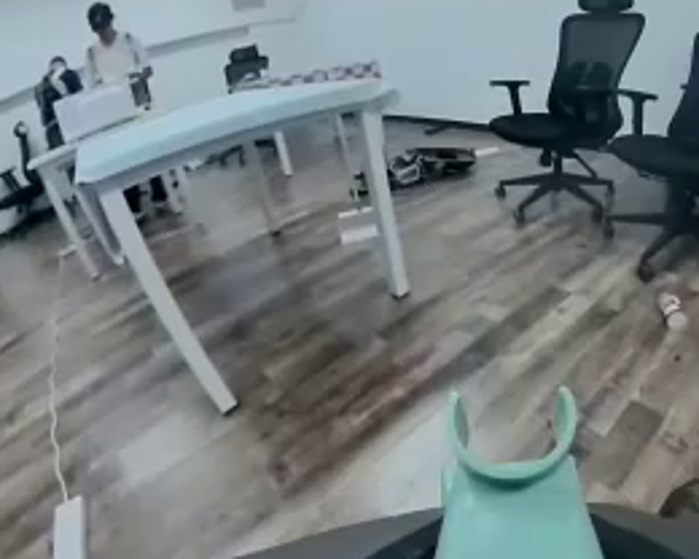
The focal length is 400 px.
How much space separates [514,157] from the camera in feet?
9.063

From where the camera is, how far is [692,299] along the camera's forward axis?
1.058m

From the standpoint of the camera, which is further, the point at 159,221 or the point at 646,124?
the point at 159,221

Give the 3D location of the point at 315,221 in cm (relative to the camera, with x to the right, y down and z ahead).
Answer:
(-19.4, -32.6, 240.7)

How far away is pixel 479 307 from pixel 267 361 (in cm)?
74.9

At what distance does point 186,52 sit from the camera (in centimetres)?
505.6

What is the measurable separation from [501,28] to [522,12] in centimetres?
25.7

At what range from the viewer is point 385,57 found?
4427 mm

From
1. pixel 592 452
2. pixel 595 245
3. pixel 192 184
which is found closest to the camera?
pixel 592 452

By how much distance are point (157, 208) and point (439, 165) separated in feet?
7.800

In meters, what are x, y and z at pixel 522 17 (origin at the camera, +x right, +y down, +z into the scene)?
(1.218, -2.165, 2.772)

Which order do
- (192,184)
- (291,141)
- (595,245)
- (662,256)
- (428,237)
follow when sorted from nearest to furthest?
(662,256)
(595,245)
(428,237)
(192,184)
(291,141)

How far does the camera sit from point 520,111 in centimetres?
196.8

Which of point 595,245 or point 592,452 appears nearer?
point 592,452

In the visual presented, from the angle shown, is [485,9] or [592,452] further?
[485,9]

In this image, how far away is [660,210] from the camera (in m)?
1.648

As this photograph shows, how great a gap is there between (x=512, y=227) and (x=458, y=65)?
2521mm

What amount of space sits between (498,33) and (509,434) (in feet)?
11.154

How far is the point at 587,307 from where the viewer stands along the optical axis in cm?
119.2

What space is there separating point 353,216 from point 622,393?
1632 mm

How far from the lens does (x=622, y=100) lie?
7.794ft

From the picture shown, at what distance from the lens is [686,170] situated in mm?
984

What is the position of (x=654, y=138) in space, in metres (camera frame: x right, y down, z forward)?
(1.212, -0.637, 1.316)
